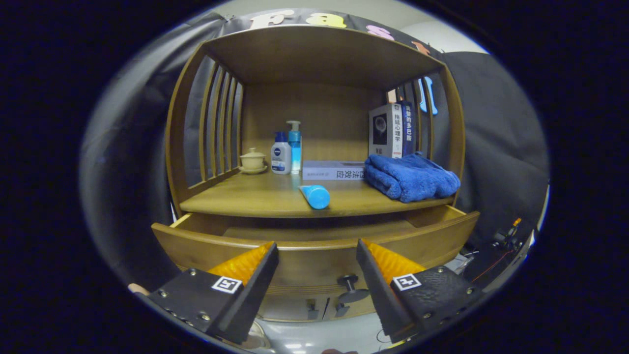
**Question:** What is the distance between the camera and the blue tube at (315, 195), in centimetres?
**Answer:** 21.0 cm.

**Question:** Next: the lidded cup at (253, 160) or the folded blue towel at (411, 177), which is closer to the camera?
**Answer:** The folded blue towel.

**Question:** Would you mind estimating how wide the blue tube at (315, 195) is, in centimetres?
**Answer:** 3.5 cm.

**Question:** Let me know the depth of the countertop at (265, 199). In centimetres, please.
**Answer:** 25.4 cm.

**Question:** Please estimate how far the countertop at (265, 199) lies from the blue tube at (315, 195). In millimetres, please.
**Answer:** 95 mm.

